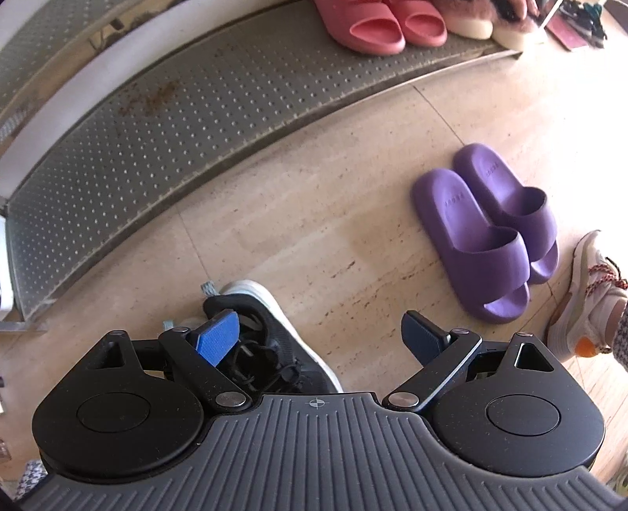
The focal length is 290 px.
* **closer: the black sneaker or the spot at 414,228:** the black sneaker
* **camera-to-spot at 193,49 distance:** 0.423 meters
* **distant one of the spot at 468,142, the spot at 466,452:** the spot at 468,142
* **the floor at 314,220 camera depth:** 0.423 meters
